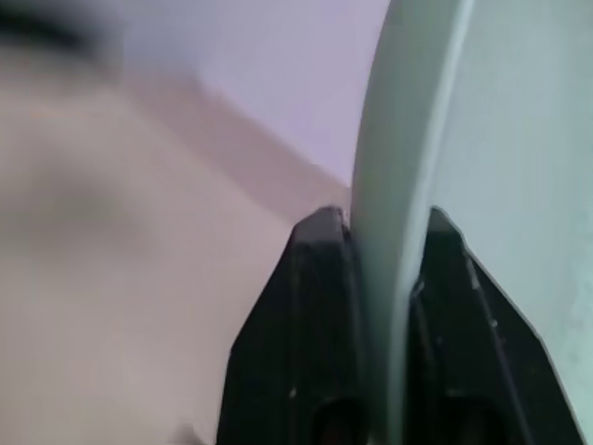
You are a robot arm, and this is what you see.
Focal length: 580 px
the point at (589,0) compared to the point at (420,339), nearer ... the point at (420,339)
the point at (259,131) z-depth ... 833 millimeters
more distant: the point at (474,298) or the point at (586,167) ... the point at (586,167)
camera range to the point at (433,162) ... 65 millimeters
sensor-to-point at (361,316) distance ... 64 millimeters
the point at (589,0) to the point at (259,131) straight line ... 696 millimeters
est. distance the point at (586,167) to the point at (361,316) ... 148 millimeters
